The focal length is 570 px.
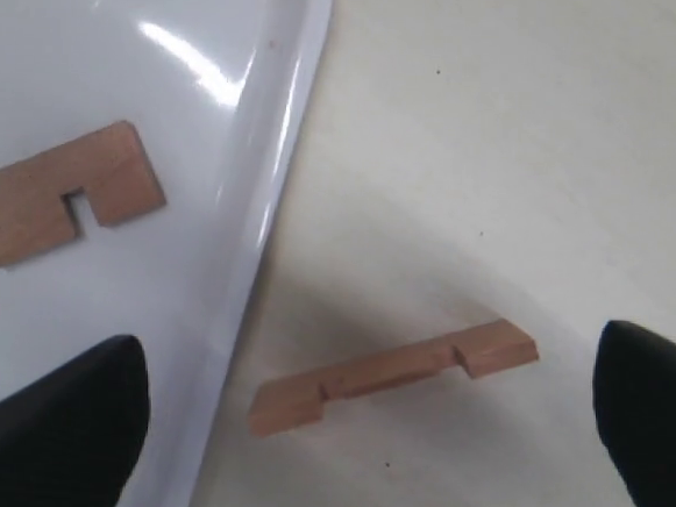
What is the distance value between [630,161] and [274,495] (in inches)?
5.68

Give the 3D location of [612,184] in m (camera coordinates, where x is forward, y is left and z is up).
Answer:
(0.169, -0.081, 0.021)

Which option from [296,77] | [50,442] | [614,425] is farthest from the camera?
[296,77]

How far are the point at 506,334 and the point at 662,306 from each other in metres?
0.053

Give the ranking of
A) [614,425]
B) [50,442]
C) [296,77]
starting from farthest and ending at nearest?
1. [296,77]
2. [614,425]
3. [50,442]

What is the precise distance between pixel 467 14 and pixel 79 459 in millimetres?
150

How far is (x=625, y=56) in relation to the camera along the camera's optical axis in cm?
16.8

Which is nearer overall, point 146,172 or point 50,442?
point 50,442

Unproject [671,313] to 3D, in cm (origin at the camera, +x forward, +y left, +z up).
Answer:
(17.0, -9.9, -1.8)

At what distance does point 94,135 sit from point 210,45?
0.041 metres

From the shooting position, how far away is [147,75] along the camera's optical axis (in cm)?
16.6

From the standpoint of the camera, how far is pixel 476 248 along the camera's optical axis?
16.9 centimetres

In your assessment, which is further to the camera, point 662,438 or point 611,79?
point 611,79

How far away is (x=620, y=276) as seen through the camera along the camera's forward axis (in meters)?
0.170

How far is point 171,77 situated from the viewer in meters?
0.166

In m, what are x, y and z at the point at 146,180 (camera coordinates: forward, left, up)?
(0.163, 0.054, 0.021)

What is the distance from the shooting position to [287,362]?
0.171 meters

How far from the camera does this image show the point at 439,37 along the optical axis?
0.551ft

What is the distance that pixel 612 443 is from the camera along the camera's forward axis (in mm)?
113

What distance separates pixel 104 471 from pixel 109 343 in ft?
0.074

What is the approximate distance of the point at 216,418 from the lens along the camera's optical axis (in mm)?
171

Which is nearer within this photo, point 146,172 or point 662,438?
point 662,438

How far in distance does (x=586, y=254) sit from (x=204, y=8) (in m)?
0.133
